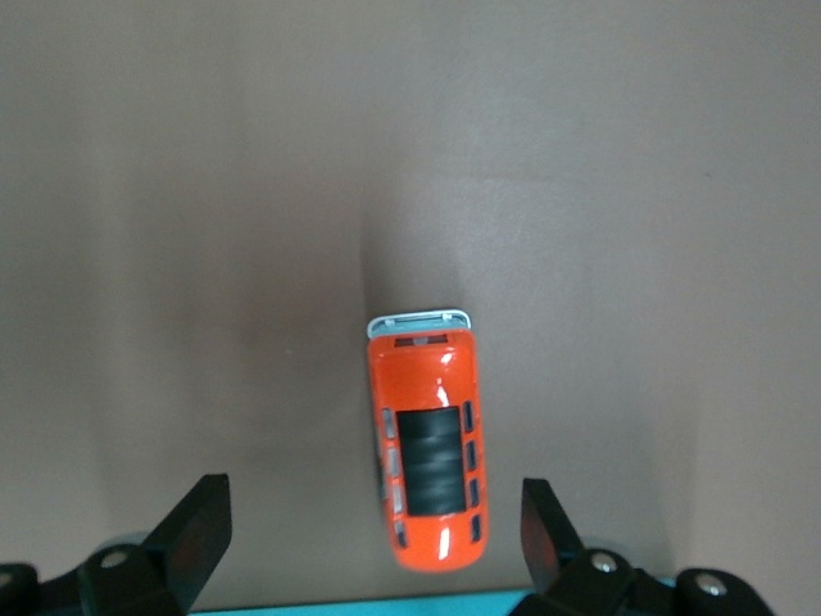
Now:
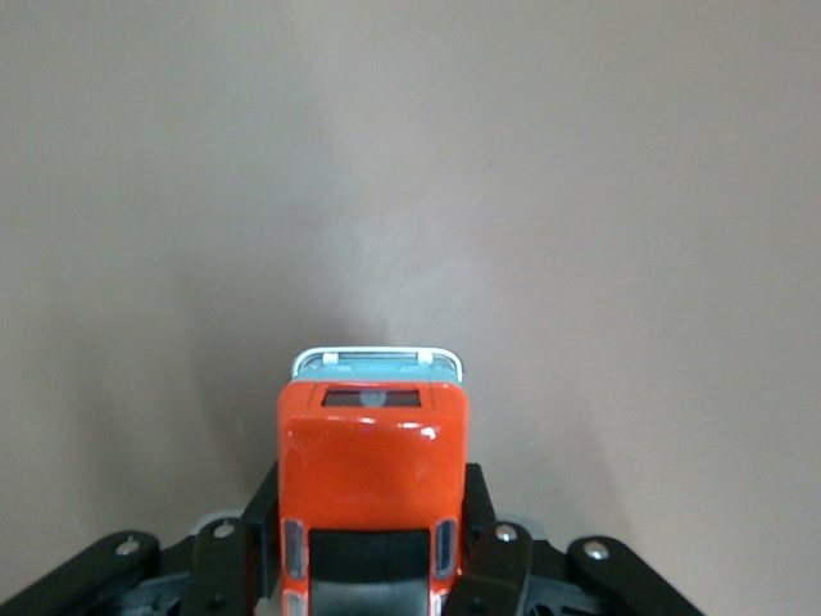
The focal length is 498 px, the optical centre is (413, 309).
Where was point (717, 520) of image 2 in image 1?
[766, 528]
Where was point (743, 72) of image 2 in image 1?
out of view
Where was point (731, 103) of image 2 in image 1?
out of view
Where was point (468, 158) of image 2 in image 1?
[694, 159]
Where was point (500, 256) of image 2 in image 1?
[685, 252]
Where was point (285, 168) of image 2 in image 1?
[539, 118]
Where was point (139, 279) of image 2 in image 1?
[395, 172]
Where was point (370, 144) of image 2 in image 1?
[616, 119]
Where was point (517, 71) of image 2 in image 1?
[773, 92]
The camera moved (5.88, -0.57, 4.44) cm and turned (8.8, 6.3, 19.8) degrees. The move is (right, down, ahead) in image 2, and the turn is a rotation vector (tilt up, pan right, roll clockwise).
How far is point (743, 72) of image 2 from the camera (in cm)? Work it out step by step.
Same point in image 1: out of view, so can't triangulate
Depth: about 24.1 cm
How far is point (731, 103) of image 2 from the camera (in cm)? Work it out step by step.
Same point in image 1: out of view, so can't triangulate
Depth: about 24.0 cm
